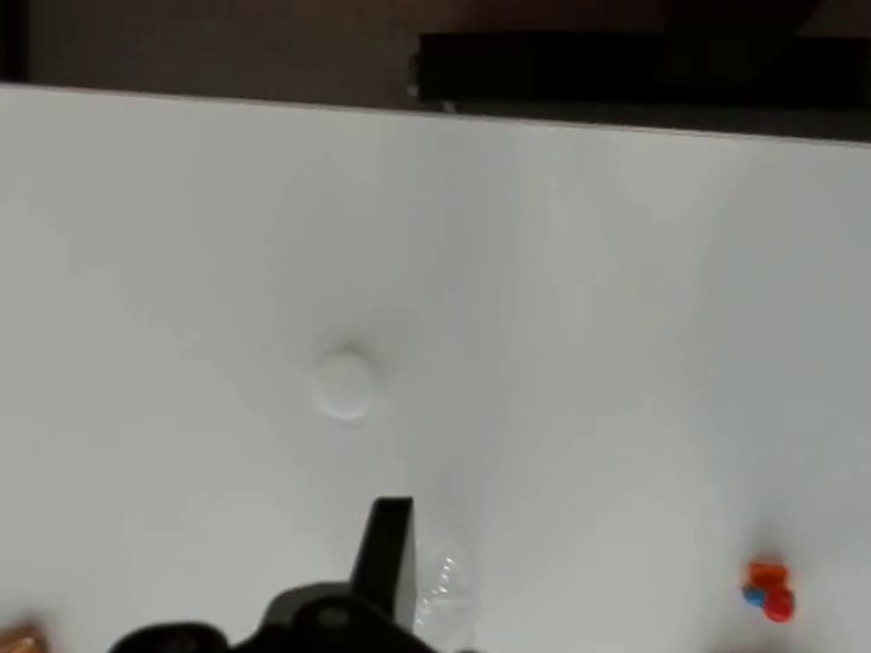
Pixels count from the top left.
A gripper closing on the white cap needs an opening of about 31 millimetres.
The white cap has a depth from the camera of 393 millimetres.
